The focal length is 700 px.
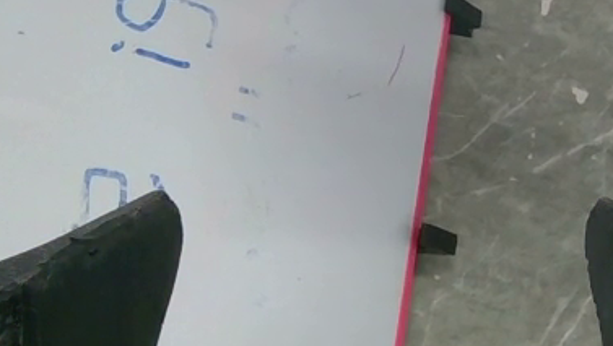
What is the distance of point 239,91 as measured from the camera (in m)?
0.343

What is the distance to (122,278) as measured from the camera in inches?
4.90

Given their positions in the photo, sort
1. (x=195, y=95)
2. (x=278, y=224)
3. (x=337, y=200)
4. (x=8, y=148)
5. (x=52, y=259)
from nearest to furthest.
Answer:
(x=52, y=259)
(x=8, y=148)
(x=195, y=95)
(x=278, y=224)
(x=337, y=200)

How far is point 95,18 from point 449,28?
23.1 cm

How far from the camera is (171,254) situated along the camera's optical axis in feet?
0.490

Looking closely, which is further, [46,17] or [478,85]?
[478,85]

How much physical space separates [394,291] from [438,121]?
0.407 feet

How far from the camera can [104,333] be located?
0.119 m

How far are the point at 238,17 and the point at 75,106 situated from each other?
91 millimetres

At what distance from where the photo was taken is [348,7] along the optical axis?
389mm

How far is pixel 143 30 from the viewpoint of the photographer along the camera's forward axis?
0.312 metres

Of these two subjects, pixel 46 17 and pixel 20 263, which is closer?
pixel 20 263

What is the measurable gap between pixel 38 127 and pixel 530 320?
1.011 feet

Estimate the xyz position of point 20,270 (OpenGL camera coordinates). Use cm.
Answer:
(-3.8, -1.3, -10.3)

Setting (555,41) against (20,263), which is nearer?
(20,263)

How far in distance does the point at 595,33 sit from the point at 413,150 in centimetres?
18.4

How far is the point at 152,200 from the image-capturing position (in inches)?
5.48

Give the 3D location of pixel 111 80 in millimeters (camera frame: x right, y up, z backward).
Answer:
(-80, 39, -303)

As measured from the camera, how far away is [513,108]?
1.547ft

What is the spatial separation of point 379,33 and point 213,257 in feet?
0.535

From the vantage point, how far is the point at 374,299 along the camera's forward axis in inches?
15.82

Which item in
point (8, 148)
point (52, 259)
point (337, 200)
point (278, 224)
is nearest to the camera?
point (52, 259)

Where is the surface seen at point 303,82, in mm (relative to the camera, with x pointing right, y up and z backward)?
(-1, 48, -369)
